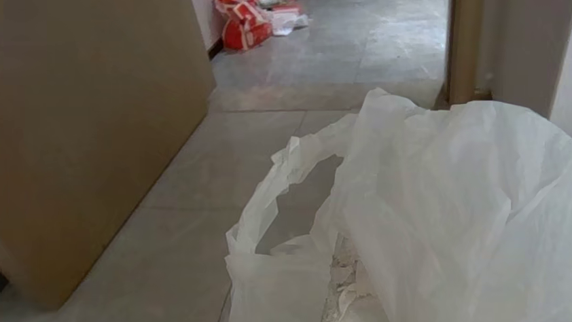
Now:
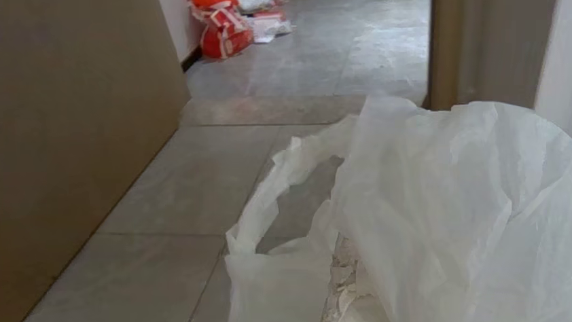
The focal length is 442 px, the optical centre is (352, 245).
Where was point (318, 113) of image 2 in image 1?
[340, 100]
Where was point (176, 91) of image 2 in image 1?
[202, 81]
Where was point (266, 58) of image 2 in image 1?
[285, 49]
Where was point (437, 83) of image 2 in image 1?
[455, 70]
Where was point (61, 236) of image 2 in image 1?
[109, 208]
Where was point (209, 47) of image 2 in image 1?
[231, 39]
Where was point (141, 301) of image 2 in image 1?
[187, 266]
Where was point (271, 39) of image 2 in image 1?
[289, 31]
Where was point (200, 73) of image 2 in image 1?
[223, 63]
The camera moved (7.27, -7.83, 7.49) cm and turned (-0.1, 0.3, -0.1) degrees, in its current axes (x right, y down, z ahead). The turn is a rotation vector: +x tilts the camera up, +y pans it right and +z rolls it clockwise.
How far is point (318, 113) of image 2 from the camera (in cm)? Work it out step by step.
Match in image 1: (340, 100)
Lens distortion: small
With the camera's turn undone = (340, 100) rotated by (0.1, -0.3, 0.1) degrees = (338, 99)
Disparity in x = 338 - 318 = 20 px
Pixels from centre = 338 - 352 = -14 px
Depth = (focal length · move right - pixels from centre · move ahead) / disparity = (442 · 7.27 - (-14) · 7.49) / 20 = (3213.34 - (-104.86)) / 20 = 3318.2 / 20 = 165.9 cm
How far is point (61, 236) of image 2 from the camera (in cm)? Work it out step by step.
Match in image 1: (109, 208)
Lens distortion: small
With the camera's turn undone = (109, 208) rotated by (0.1, -0.3, 0.1) degrees = (106, 207)
Disparity in x = 106 - 61 = 45 px
Pixels from centre = 106 - 352 = -246 px
Depth = (focal length · move right - pixels from centre · move ahead) / disparity = (442 · 7.27 - (-246) · 7.49) / 45 = (3213.34 - (-1842.54)) / 45 = 5055.88 / 45 = 112.4 cm
